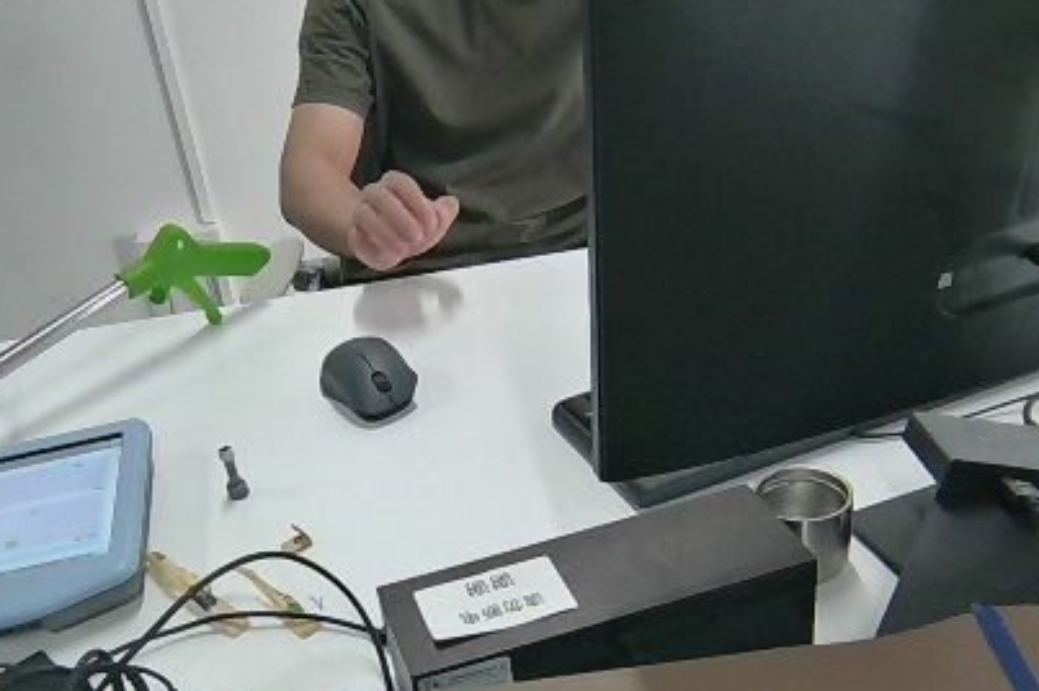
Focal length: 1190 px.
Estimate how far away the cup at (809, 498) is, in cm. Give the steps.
Actual size: about 6.1 cm
Endpoints: (787, 467), (847, 551)
Size in the image = sqrt((847 - 787)^2 + (551 - 467)^2) = 103 px
Depth = focal length * actual size / size in the image = 1190 * 6.1 / 103 = 70.5 cm
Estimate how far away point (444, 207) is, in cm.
105.6
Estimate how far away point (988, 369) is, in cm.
61.8
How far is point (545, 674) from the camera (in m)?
0.632
